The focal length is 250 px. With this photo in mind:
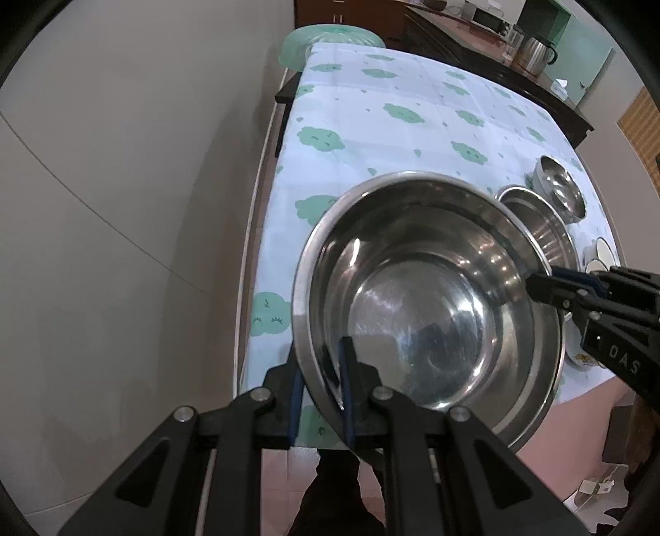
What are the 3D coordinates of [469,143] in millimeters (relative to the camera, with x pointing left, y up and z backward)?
(-246, 232, -324)

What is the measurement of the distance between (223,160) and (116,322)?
0.57 metres

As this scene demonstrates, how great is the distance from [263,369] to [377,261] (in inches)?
5.70

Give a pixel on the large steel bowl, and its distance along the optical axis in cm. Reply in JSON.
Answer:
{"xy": [425, 305], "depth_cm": 16.9}

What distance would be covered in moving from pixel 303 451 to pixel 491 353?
983mm

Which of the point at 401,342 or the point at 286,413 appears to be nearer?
the point at 286,413

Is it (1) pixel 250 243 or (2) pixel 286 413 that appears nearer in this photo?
(2) pixel 286 413

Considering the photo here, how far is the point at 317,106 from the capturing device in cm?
33.3

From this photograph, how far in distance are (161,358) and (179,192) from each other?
0.35 m

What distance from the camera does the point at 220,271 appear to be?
2.390 ft

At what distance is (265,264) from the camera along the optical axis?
256mm

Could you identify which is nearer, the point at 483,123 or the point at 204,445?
the point at 204,445

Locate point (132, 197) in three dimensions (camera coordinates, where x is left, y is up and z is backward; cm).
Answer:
(31.0, 13.8, -31.0)

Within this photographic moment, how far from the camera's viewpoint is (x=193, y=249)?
54.7 cm

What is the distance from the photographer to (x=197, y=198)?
54.5 centimetres

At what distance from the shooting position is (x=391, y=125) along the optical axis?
1.061 ft

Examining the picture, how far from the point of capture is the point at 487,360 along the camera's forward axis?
0.501 feet

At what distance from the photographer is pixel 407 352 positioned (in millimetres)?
159
